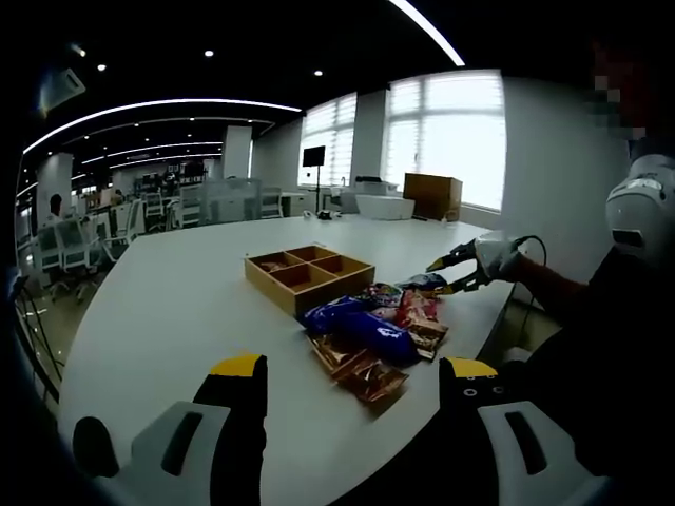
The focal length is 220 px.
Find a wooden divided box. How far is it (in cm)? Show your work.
Position in the image: (310, 276)
Endpoints: (258, 289), (373, 267)
Size in the image = √((373 − 258)² + (289 − 267)²) = 117 px
Real size ≈ 23.6 cm
Depth = focal length × real size ÷ size in the image = 220 × 23.6 ÷ 117 = 44.4 cm
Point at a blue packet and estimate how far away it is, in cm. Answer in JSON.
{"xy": [381, 336], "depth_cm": 25.9}
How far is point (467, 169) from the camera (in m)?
2.121
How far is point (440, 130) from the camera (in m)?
2.243
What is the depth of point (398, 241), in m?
0.890
